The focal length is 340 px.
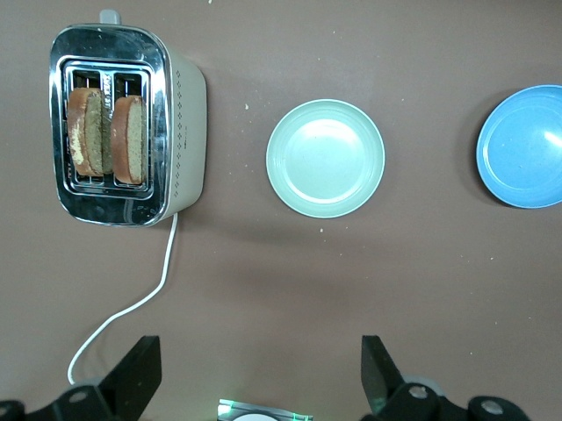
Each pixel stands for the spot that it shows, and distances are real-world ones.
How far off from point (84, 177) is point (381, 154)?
44.3 cm

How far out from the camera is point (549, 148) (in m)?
0.562

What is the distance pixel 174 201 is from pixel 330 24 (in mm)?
380

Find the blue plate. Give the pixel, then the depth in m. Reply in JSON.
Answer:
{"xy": [527, 145], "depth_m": 0.564}

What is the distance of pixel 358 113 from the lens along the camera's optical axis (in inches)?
21.98

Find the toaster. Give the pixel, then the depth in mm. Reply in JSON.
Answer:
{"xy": [185, 114], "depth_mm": 474}

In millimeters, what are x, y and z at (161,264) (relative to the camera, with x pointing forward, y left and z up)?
(649, 235, -96)

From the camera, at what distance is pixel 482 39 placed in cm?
54.5

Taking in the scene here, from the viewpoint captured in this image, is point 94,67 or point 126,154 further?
point 94,67

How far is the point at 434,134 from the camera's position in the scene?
0.577 metres

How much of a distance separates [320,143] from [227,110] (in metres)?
0.170

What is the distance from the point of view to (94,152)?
15.98 inches

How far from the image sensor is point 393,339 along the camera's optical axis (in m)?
0.654

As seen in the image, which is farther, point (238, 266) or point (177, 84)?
point (238, 266)

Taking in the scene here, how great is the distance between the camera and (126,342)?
2.253 ft

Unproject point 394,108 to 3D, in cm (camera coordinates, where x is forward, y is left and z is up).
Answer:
(57.3, -18.7, 17.9)

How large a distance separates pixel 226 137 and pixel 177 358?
453mm

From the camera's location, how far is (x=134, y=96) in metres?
0.395

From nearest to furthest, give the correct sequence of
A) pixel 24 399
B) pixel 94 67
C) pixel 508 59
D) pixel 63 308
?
pixel 94 67
pixel 508 59
pixel 63 308
pixel 24 399
